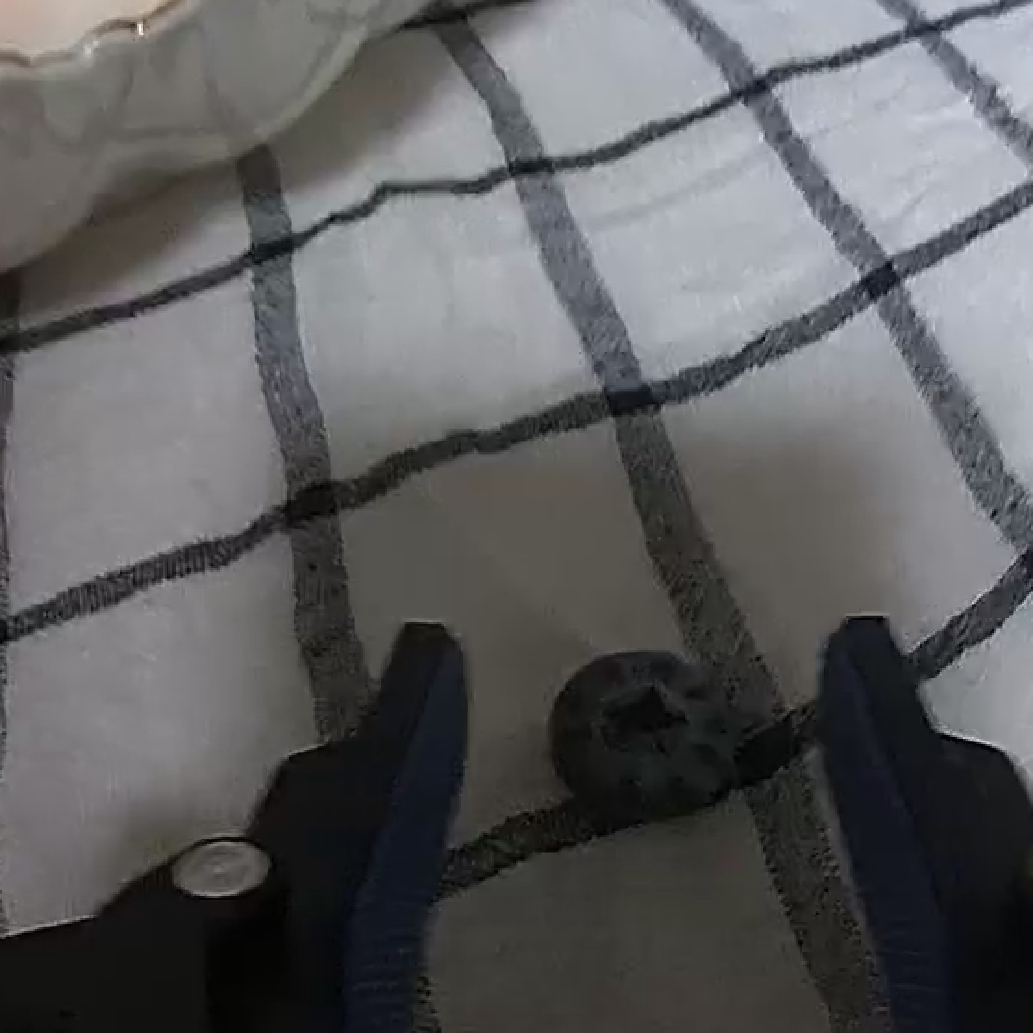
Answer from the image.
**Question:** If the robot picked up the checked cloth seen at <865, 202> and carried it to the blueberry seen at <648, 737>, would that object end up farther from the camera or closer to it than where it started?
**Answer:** closer

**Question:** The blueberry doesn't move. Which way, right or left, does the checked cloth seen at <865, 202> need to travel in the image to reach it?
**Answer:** left

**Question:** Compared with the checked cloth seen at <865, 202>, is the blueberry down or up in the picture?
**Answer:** down

